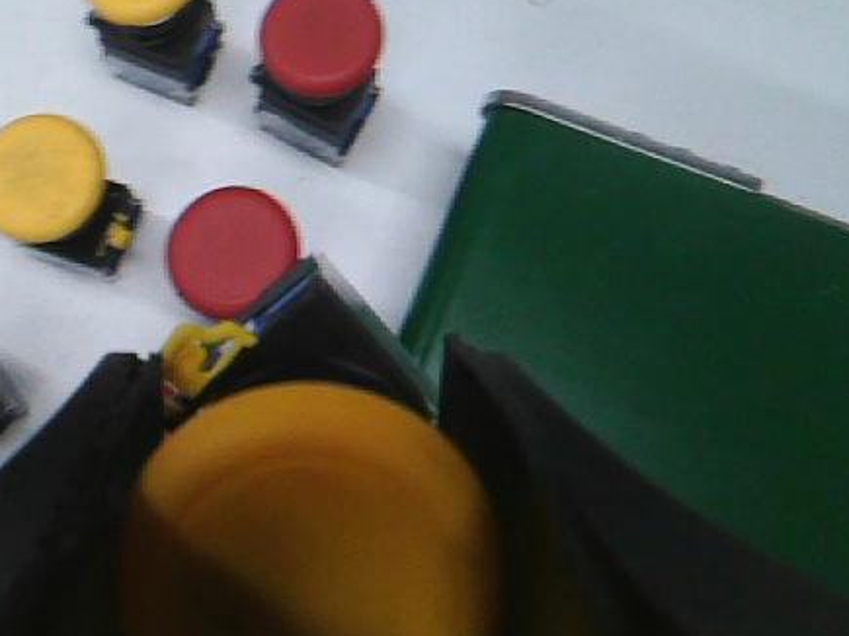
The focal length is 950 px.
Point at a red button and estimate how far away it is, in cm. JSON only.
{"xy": [321, 26], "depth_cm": 28.7}
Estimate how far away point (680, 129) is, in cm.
35.6
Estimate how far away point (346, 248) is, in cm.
34.6
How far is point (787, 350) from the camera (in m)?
0.265
